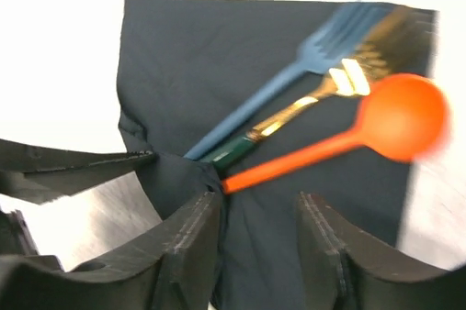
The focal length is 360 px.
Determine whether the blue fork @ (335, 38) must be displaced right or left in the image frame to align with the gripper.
left

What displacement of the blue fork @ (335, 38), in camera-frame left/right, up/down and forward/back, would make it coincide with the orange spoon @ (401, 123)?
2.5 centimeters to the right, 4.9 centimeters down, 2.9 centimeters back

